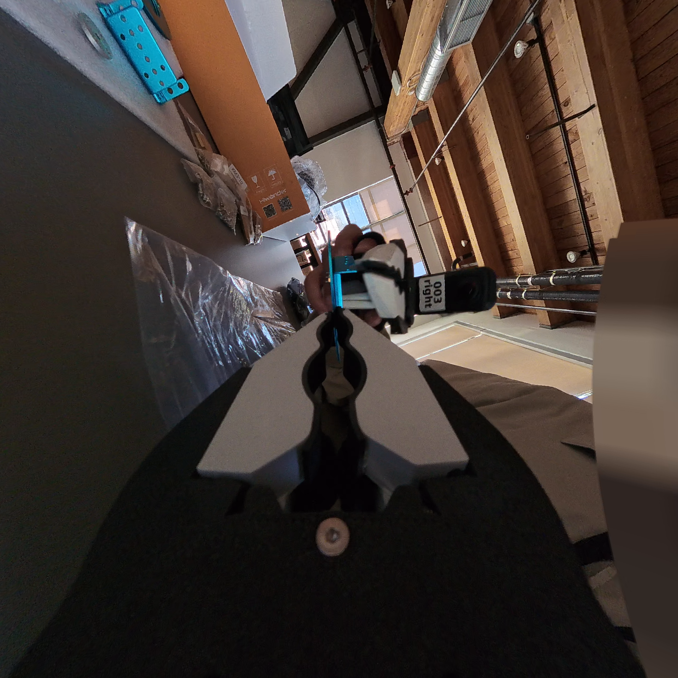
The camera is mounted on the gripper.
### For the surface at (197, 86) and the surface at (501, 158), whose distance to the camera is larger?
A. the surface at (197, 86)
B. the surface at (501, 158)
B.

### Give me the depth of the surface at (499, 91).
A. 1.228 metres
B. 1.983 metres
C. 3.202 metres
C.

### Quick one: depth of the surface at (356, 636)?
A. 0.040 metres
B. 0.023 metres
A.

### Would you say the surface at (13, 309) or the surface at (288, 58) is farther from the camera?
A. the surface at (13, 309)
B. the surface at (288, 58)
B.

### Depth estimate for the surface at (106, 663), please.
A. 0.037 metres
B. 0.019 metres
A.

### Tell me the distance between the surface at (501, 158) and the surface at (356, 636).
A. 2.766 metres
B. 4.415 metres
B.

